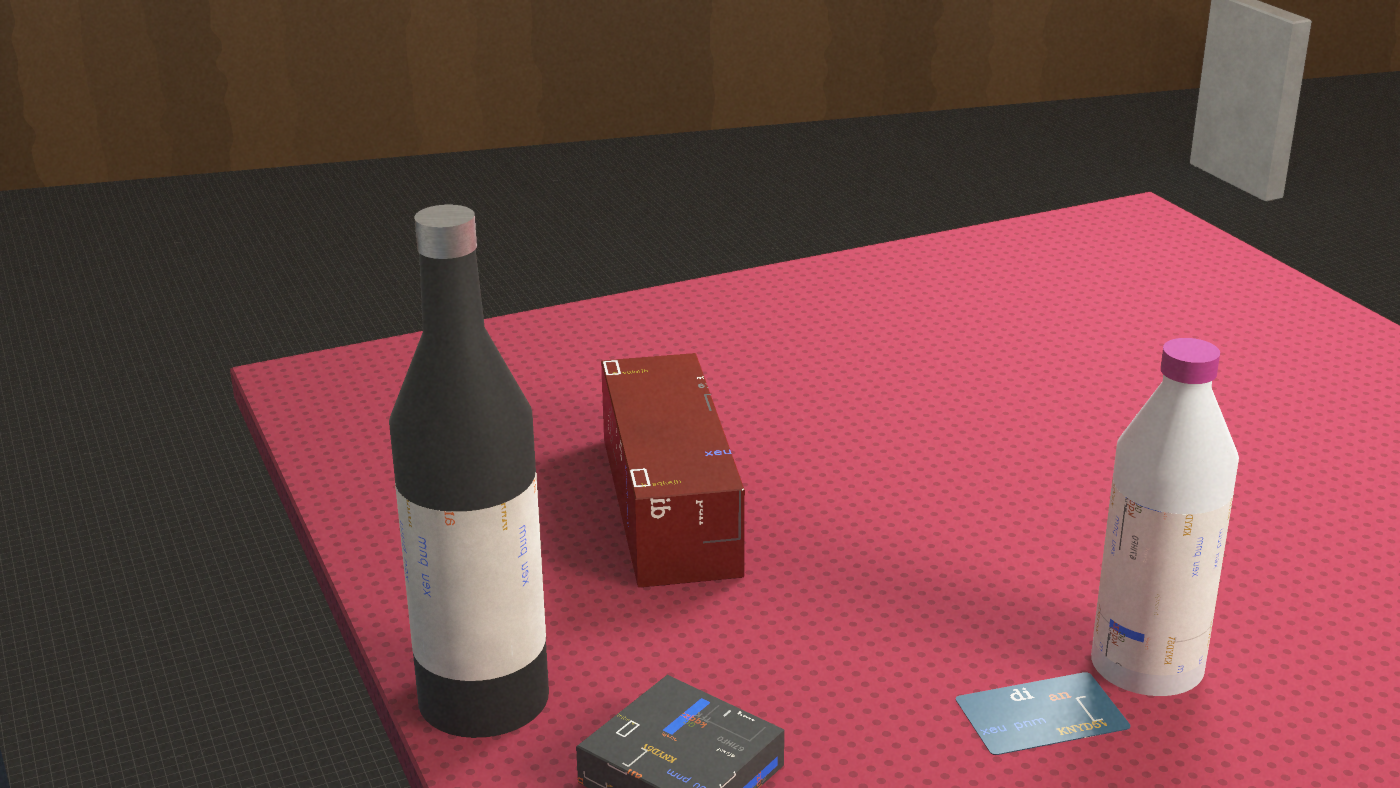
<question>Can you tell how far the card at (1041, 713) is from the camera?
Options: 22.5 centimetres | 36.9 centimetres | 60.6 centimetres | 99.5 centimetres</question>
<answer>99.5 centimetres</answer>
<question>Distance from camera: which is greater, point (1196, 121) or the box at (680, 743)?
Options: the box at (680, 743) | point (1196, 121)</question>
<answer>point (1196, 121)</answer>
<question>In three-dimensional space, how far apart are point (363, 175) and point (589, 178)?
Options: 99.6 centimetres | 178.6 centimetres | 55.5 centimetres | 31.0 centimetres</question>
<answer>55.5 centimetres</answer>
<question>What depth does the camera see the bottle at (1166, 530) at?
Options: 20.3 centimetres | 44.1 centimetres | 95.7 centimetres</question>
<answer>95.7 centimetres</answer>
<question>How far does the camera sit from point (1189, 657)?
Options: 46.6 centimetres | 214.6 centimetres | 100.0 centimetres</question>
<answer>100.0 centimetres</answer>
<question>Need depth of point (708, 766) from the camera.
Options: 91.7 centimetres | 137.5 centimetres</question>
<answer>91.7 centimetres</answer>
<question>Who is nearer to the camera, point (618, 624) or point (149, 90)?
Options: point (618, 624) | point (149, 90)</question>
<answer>point (618, 624)</answer>
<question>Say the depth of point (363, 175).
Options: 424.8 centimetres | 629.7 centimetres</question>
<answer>424.8 centimetres</answer>
